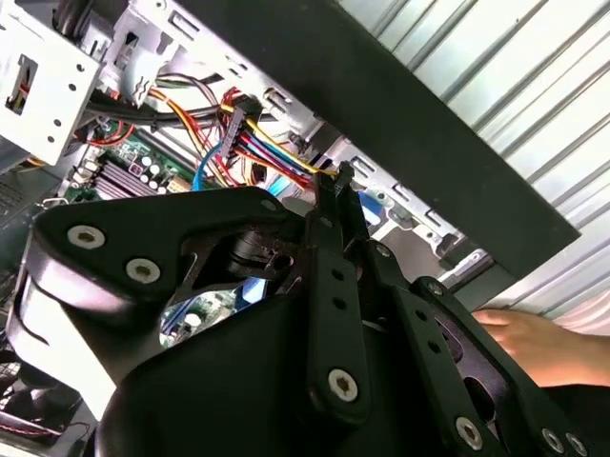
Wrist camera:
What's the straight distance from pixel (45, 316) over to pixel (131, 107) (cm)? 23.4 centimeters
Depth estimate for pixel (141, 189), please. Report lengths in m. 0.349 meters
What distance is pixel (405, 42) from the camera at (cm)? 29.3 centimeters
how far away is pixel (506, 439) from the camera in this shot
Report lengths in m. 0.085 meters
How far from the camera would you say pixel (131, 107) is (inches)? 10.6 inches
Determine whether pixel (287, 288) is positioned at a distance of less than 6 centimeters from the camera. No
